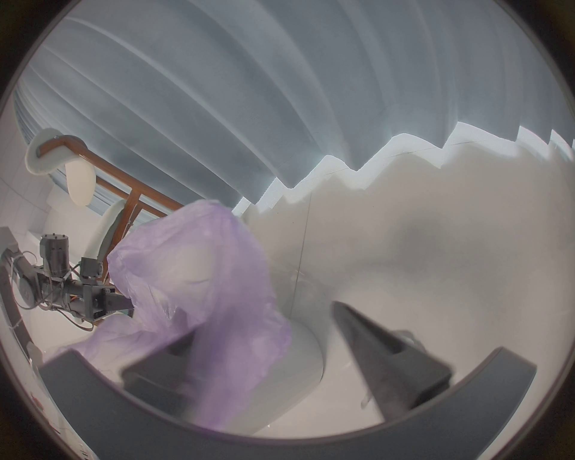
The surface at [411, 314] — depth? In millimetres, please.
189 millimeters

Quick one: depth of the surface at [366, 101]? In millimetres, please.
242 millimeters

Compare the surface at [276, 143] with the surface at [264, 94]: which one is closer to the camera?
the surface at [264, 94]

